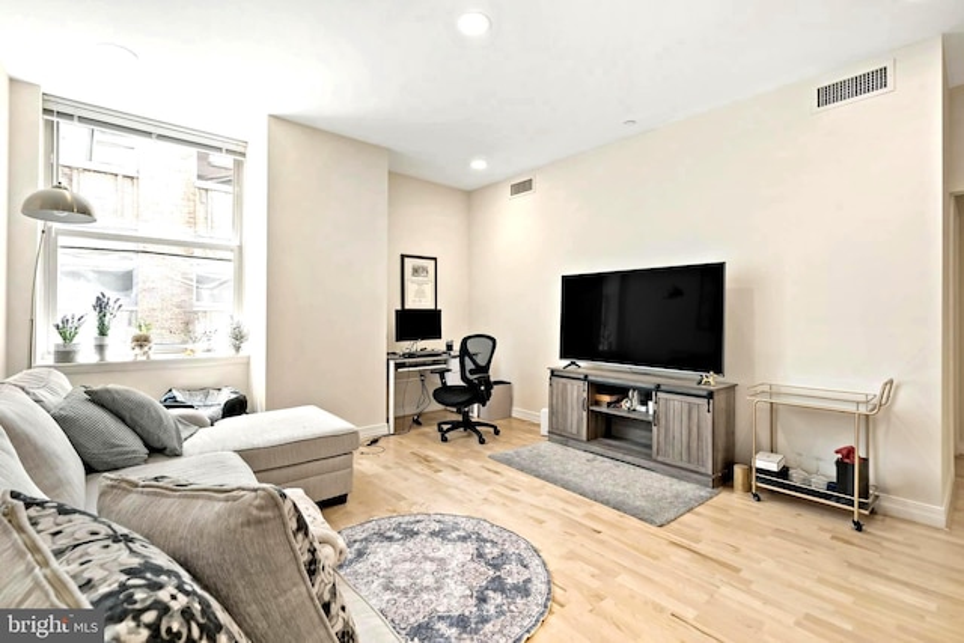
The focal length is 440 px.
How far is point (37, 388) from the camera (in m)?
2.283
